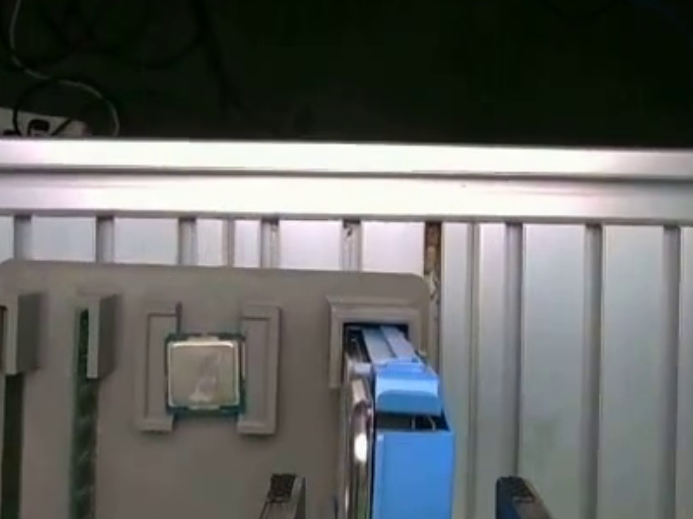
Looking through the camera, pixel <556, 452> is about 341 mm away.
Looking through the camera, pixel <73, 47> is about 1147 mm away.
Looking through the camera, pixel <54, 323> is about 324 mm away.
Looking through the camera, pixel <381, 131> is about 1160 mm away.
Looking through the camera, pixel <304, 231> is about 335 mm away.
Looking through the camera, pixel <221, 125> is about 1153 mm away.
